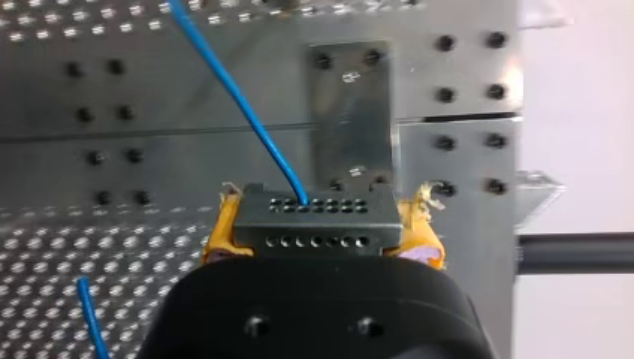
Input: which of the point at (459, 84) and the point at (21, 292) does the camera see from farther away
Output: the point at (21, 292)
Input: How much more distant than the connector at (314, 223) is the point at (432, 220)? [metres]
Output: about 0.189 m
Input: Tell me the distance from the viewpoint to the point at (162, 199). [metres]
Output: about 0.326 m
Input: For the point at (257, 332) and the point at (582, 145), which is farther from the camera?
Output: the point at (582, 145)
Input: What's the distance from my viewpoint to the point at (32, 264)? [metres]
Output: about 0.355 m
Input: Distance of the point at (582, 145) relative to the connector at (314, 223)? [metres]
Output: about 0.271 m
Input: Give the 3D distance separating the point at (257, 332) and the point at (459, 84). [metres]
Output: about 0.243 m
